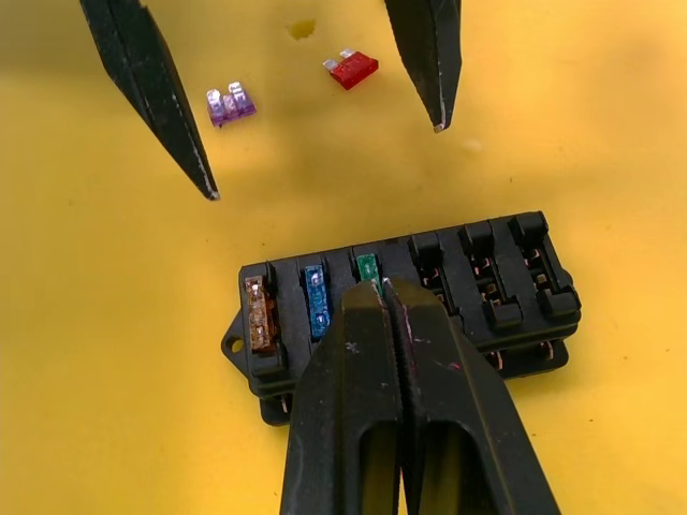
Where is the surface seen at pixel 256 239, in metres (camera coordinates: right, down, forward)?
(-0.032, -0.006, 0.155)

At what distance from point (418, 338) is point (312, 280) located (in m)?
0.054

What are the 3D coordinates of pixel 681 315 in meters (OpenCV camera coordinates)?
(0.111, 0.020, 0.135)

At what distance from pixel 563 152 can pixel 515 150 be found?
0.71 inches

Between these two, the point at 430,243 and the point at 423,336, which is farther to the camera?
the point at 430,243

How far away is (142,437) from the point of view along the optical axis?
13.0 cm

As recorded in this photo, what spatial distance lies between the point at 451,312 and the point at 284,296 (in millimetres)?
47

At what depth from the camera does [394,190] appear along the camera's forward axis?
0.161 metres

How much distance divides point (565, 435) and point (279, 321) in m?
0.092

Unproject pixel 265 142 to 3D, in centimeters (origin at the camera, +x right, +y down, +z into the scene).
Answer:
(-3.2, -4.7, 17.4)

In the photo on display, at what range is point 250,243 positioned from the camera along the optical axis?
155 mm

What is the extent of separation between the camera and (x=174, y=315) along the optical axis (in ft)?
0.475

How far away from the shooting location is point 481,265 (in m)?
0.123

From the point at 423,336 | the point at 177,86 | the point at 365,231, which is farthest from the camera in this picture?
the point at 365,231

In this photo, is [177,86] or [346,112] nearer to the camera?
[177,86]

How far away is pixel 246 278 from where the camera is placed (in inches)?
4.69

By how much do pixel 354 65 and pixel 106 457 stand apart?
17.4 centimetres

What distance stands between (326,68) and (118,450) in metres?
0.167

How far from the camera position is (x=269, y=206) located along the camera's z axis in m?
0.161

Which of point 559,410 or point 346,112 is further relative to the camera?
point 346,112

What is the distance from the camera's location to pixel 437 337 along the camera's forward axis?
70 millimetres

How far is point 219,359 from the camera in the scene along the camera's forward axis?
0.453 ft

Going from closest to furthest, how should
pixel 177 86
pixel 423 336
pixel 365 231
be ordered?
pixel 423 336 < pixel 177 86 < pixel 365 231
